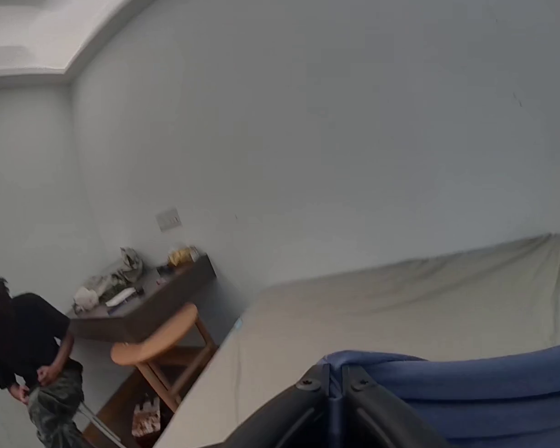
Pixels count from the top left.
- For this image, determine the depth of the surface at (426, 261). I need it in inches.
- Roughly 38 in.
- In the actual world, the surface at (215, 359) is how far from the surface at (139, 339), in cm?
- Roughly 34 cm.
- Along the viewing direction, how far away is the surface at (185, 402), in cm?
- Roughly 65 cm.
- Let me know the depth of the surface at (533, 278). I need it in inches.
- Roughly 22 in.
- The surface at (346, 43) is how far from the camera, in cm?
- Roughly 89 cm.
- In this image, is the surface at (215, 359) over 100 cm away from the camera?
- No.
